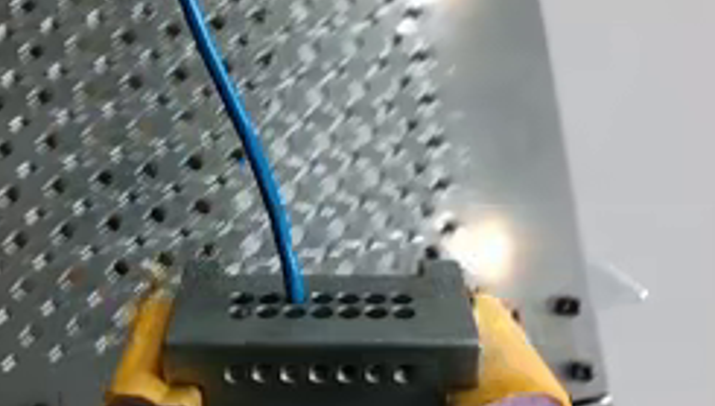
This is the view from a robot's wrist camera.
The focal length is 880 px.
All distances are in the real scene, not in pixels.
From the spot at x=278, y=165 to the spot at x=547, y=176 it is 12.5 cm.
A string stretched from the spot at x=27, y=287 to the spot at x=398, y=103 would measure 18.4 cm.
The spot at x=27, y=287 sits 37.5 cm from the camera.
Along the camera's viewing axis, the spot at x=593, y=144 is 43.6 cm out.
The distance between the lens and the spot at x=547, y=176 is 41.5 cm.
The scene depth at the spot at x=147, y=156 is 38.4 cm.
